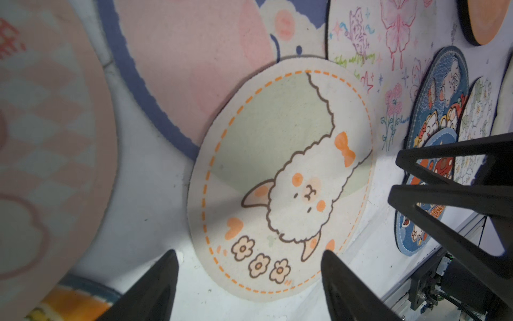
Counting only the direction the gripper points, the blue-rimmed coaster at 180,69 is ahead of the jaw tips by 0.035 m.
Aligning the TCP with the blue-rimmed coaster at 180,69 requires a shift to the left.
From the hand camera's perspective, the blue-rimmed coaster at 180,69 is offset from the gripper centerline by 0.084 m up.
